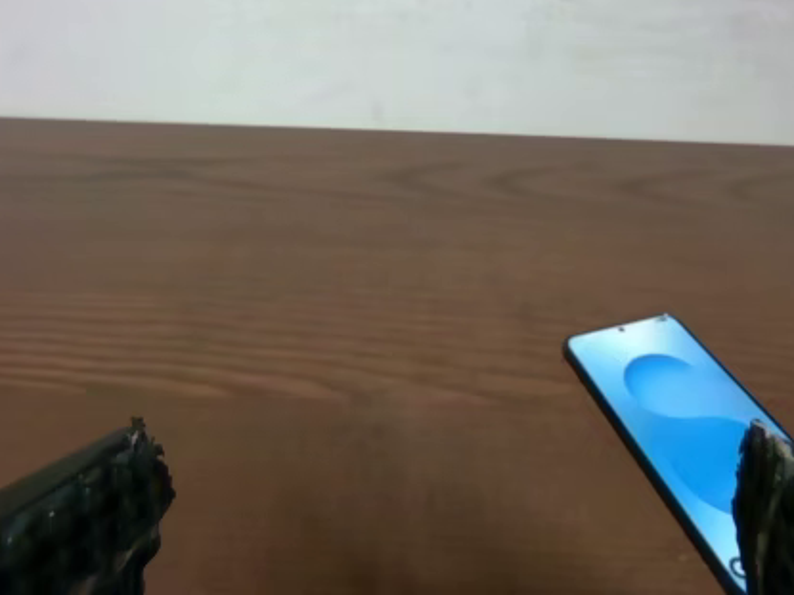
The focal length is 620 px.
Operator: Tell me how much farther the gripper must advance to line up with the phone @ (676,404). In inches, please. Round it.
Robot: 7 inches.
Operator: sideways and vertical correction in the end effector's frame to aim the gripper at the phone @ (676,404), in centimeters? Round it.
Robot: Right: 11 centimeters, down: 14 centimeters.
